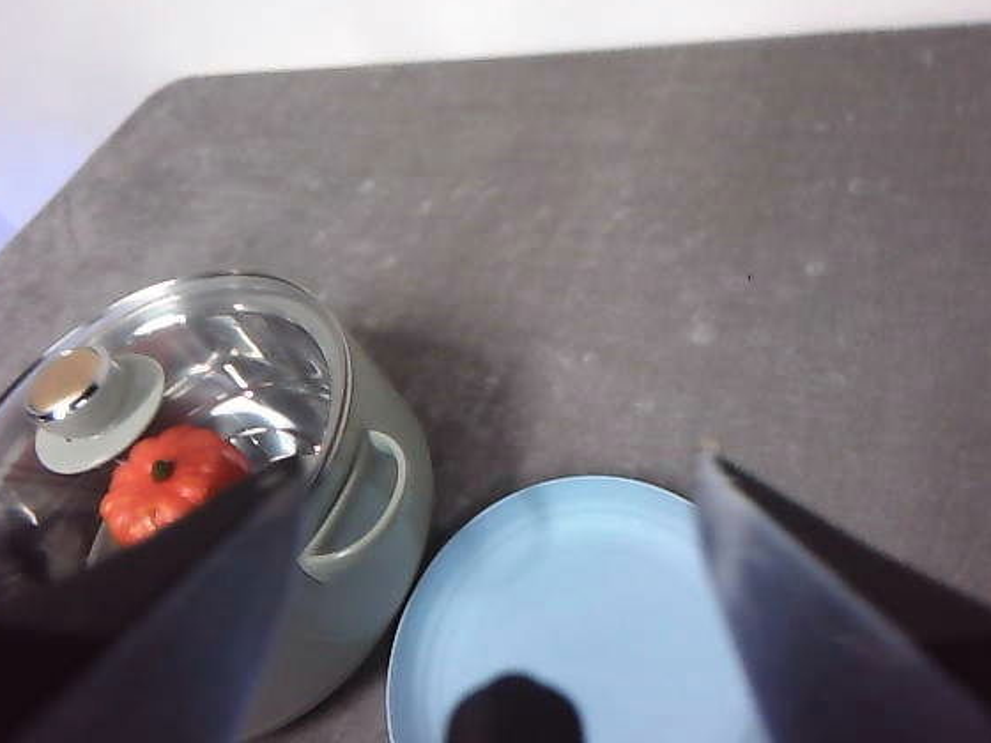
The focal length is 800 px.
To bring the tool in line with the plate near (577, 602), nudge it right.
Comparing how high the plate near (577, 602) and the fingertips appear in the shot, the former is lower.
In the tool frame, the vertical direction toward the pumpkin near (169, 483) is down.
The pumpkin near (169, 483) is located 356 mm from the end effector's fingertips.
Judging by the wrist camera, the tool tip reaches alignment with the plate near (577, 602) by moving down.
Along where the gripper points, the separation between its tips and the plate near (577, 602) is 231 mm.
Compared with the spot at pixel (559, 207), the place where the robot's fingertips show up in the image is lower.
